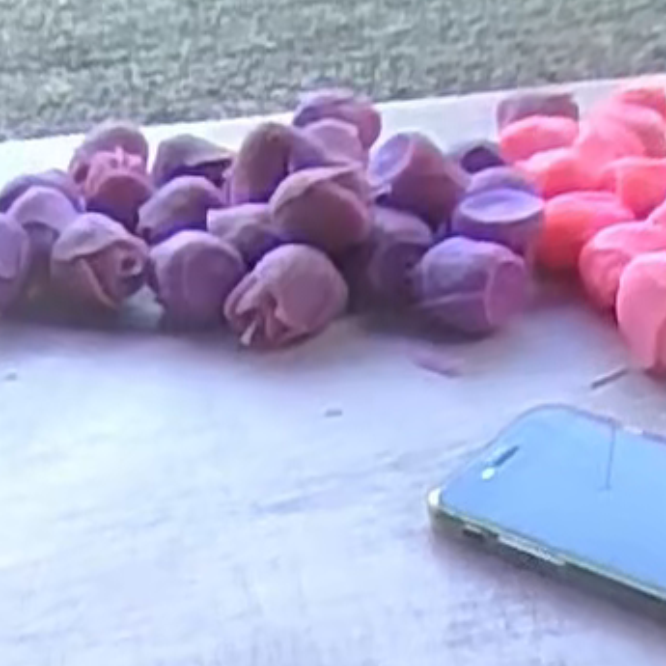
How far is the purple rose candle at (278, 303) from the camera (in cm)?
55.4
